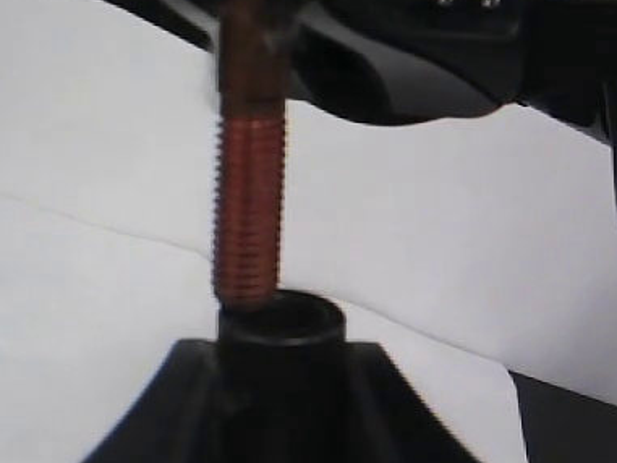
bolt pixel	[245, 191]
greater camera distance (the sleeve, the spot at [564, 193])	The spot at [564, 193]
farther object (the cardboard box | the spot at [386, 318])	Not visible
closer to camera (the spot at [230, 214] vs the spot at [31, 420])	The spot at [230, 214]
